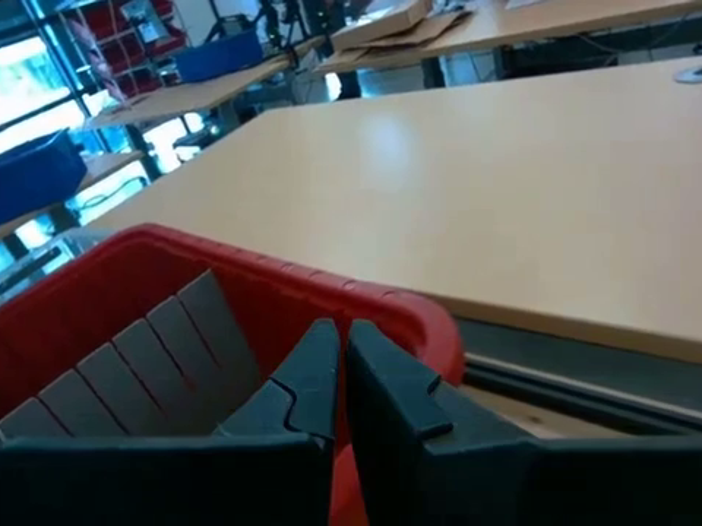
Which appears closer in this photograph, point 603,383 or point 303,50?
point 603,383

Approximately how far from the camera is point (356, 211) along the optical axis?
0.774m

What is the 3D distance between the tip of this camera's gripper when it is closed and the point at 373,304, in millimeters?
186

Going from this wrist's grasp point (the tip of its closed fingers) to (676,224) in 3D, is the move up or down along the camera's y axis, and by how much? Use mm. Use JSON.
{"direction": "up", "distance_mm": 59}

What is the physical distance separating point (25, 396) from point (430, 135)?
0.804 metres

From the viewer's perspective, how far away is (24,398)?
17.60 inches

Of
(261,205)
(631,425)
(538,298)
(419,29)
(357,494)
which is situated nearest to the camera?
(357,494)

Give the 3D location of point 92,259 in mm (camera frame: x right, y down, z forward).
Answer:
(-283, -4, 494)

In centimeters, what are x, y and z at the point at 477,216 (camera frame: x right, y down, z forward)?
(16.7, -6.2, 65.8)

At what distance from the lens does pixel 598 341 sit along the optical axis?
0.458m

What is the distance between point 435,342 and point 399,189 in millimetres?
566

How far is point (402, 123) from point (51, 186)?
57.34 inches

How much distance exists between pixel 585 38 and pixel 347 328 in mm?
1972

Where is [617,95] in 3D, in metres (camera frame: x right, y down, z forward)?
(0.451, -0.286, 0.853)

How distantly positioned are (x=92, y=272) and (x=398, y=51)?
4.752 ft

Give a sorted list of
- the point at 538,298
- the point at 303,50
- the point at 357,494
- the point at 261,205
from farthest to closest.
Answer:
the point at 303,50 → the point at 261,205 → the point at 538,298 → the point at 357,494

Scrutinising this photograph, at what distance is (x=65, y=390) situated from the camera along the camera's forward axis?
340 mm

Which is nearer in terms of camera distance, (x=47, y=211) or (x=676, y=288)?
(x=676, y=288)

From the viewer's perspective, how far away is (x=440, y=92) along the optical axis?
3.836 ft

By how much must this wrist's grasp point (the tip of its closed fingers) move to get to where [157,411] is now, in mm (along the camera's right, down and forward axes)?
(-166, 110, 284)

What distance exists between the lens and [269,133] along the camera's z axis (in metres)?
1.343

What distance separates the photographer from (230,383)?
0.439 meters

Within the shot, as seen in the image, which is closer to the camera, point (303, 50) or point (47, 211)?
point (47, 211)

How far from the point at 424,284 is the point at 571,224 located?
0.611 ft

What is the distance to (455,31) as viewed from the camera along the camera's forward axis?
1.633 metres

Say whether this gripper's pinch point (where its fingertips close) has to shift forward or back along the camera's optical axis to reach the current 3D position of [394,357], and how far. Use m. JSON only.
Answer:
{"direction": "back", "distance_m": 0.024}

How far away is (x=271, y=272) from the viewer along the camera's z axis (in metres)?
0.366
